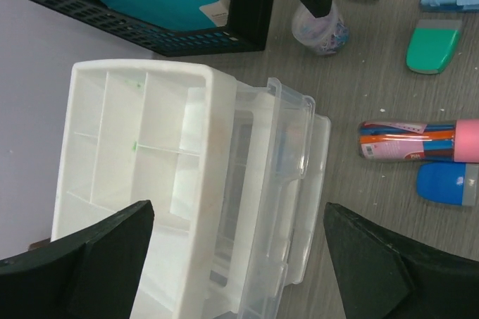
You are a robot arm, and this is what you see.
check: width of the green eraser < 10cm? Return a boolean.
True
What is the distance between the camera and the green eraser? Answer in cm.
31.9cm
